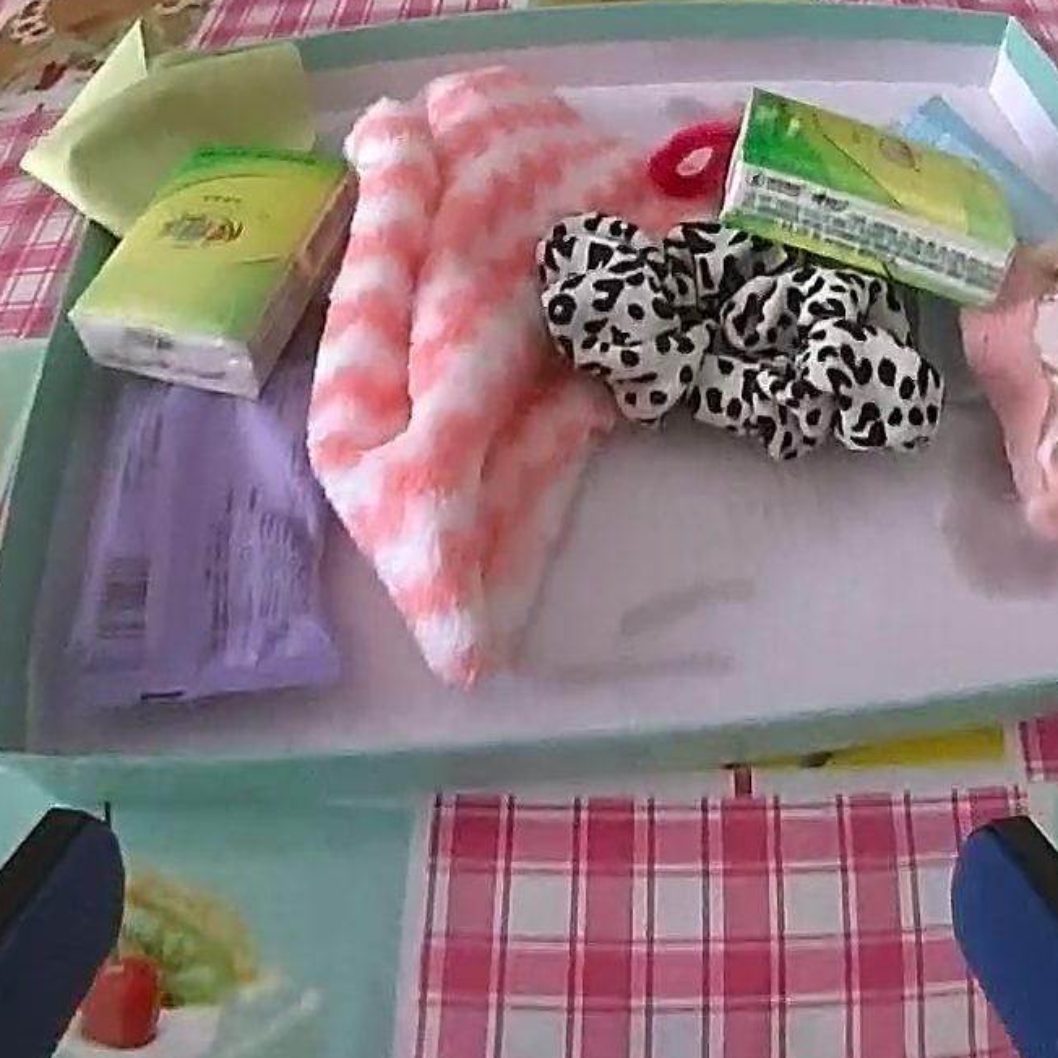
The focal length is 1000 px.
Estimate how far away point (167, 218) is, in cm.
22.1
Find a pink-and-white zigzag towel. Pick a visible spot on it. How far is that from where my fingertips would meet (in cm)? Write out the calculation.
Where the fingertips would meet: pixel (536, 800), depth ≈ 12.9 cm
Pink-and-white zigzag towel: pixel (451, 432), depth ≈ 18.5 cm
Forward = object depth − fingertip depth = 18.5 − 12.9 = 5.6 cm
Right of the fingertips ≈ -1.5 cm
Down from the fingertips ≈ -5.4 cm
Total distance = √(forward² + right² + down²) = √(5.6² + (-1.5)² + (-5.4)²) = 7.9 cm
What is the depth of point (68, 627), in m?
0.199
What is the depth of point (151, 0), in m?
0.369
